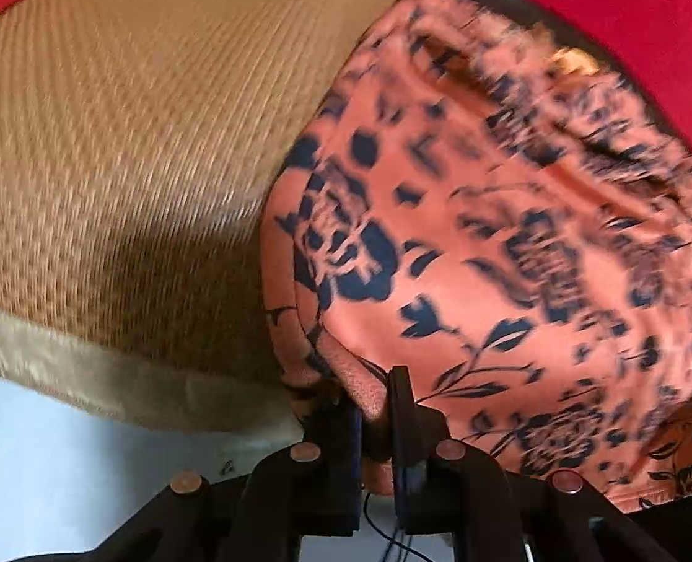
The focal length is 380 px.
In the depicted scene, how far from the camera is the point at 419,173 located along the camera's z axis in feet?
0.648

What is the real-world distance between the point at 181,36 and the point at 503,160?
0.784 ft

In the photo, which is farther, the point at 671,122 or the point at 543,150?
the point at 671,122

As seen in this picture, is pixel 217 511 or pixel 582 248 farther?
pixel 582 248

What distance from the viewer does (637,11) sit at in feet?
1.231

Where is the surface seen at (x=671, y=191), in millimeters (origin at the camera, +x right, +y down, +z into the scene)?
(319, -89, 264)

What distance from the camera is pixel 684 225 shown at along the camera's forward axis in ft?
0.838

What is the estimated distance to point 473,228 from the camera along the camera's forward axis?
20.0 centimetres

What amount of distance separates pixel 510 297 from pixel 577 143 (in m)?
0.167

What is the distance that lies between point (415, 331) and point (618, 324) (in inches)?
6.52

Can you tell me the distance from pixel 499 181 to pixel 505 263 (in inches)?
2.36

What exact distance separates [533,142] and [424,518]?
10.37 inches

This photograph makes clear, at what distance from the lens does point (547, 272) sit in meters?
0.207

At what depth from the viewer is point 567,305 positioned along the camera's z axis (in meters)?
0.205

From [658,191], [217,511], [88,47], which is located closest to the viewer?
[217,511]

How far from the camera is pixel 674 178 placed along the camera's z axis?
26.4 centimetres

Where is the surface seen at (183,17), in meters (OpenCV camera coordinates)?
(-0.125, -0.195, 0.214)

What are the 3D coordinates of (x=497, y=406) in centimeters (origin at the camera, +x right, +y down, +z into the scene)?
(8.0, 6.7, 18.3)

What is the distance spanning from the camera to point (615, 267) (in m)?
0.225

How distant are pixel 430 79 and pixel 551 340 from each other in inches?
7.39

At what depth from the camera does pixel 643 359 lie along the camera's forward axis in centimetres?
21.7

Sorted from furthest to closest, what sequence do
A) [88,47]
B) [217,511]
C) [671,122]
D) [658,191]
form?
[671,122] → [658,191] → [88,47] → [217,511]
